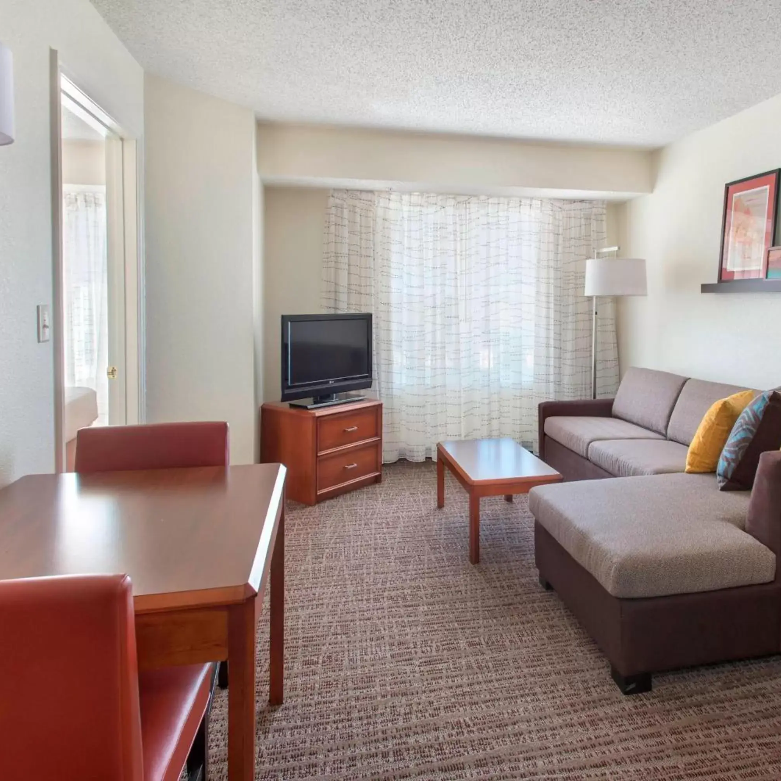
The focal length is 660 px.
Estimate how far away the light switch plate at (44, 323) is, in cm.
207.8
